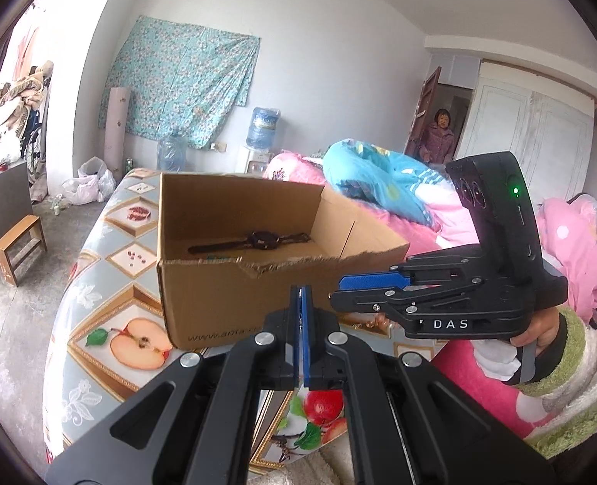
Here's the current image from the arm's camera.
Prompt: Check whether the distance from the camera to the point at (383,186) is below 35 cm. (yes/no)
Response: No

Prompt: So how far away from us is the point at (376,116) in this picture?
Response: 255.0 cm

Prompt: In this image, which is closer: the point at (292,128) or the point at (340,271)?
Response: The point at (340,271)

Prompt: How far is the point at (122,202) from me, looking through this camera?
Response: 40.4 cm

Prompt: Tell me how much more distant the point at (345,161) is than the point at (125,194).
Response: 24.6 cm

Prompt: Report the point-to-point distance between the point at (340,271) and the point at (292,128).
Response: 233.8 cm

